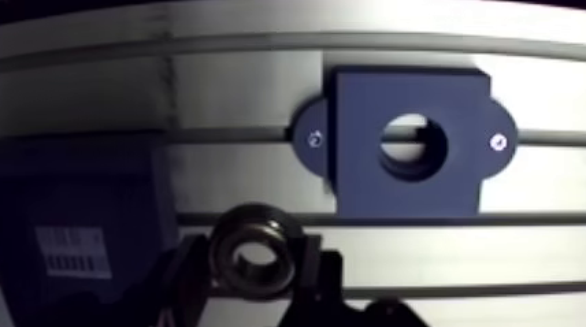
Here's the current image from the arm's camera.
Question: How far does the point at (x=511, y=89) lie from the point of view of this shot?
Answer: The estimated depth of the point at (x=511, y=89) from the camera is 10.3 in.

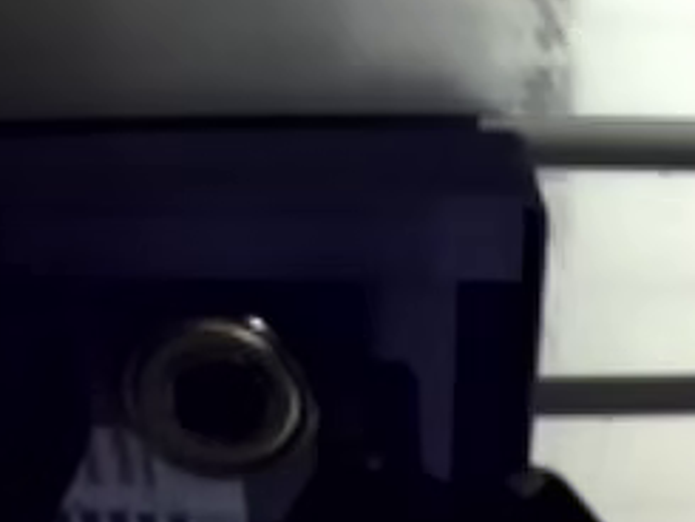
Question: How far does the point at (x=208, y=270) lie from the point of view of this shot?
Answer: The estimated depth of the point at (x=208, y=270) from the camera is 6.1 in.

